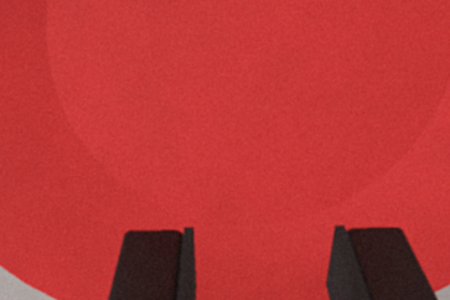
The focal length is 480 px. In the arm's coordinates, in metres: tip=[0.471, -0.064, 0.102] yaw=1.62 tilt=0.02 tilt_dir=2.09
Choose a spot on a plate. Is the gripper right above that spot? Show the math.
Plate: pixel (237, 99)
Going straight down, the gripper lands at: (244, 127)
Error right in the image ≈ -0.003 m
Error up in the image ≈ 0.010 m
Image right, in the arm's axes = (cos(yaw), sin(yaw)) = (cos(1.62), sin(1.62)) = (-0.049, 0.999)
Image up, in the arm's axes = (-sin(yaw), cos(yaw)) = (-0.999, -0.049)
Move = error right · image right + error up · image up = -0.003 · (-0.049, 0.999) + 0.010 · (-0.999, -0.049) = (-0.010, -0.003) m
Target = tip + move = (0.471, -0.064) + (-0.010, -0.003) = (0.461, -0.067) m
Distance to move = √((-0.010)² + (-0.003)²) = 0.010 m
Lined up (within 0.02 m)? 0.010 < 0.02, so yes
